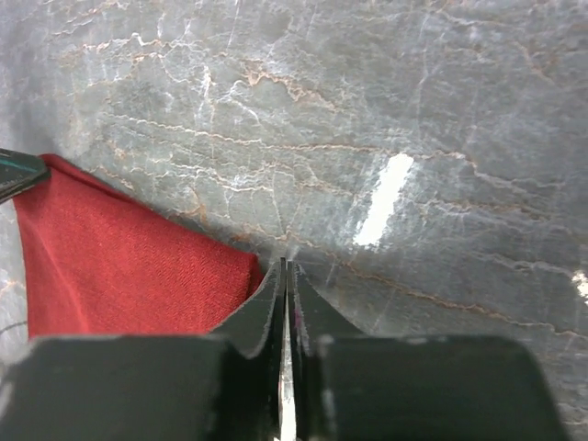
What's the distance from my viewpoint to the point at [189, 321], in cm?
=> Roughly 18.3 cm.
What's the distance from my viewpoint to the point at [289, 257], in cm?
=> Roughly 15.5 cm.
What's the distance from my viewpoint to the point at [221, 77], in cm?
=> Roughly 16.5 cm.
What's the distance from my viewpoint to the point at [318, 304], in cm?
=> Roughly 10.0 cm.
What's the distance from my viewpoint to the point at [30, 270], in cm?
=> Roughly 29.9 cm.
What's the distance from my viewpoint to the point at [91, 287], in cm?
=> Roughly 23.9 cm.
